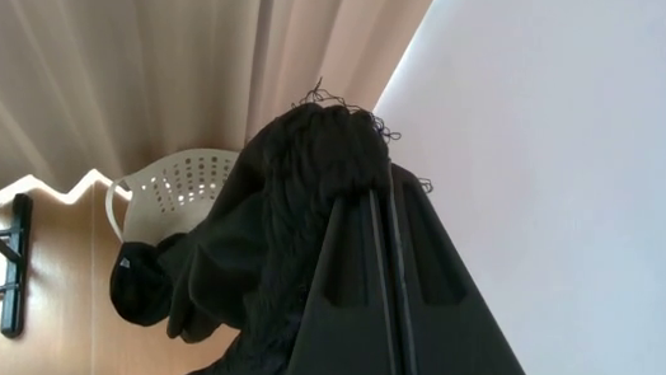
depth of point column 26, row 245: 1.037 metres
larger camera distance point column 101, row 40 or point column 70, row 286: Point column 70, row 286
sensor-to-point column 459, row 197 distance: 0.825 metres
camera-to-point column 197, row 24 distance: 0.808 metres
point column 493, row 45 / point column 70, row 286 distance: 1.098 metres
